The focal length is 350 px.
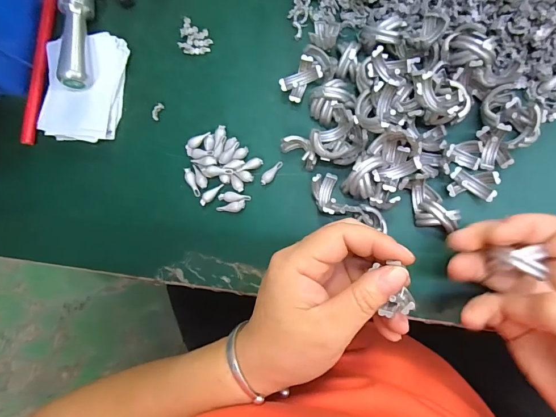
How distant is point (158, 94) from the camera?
284 mm

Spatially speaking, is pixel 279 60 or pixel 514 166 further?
pixel 279 60

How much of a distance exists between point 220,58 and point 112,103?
9.3 centimetres

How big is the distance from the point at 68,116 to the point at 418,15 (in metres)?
0.275

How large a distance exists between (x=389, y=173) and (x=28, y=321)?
140.5cm

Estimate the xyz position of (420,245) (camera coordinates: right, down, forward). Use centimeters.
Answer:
(10.2, 2.6, 24.2)

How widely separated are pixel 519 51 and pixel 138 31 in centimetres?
28.7

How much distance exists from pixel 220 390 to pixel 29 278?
1268mm

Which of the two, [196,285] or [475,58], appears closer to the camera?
[475,58]

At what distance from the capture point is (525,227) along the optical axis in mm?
181

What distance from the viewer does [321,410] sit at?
0.697ft

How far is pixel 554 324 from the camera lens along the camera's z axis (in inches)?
6.43

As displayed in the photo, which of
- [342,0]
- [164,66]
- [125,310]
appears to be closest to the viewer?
[342,0]

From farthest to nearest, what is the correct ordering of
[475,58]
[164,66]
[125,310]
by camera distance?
[125,310]
[164,66]
[475,58]

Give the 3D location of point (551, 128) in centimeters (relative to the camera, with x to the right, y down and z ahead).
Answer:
(19.0, -5.6, 22.9)

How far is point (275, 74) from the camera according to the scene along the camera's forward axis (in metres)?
0.272

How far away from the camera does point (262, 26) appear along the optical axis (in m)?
0.276

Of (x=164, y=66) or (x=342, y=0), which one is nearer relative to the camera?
(x=342, y=0)

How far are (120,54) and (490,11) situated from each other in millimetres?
273

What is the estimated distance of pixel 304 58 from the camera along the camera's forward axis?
0.801ft

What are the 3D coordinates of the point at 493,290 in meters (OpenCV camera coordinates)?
(0.134, 0.050, 0.207)

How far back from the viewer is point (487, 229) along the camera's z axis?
187 millimetres

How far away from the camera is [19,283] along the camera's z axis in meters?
1.218
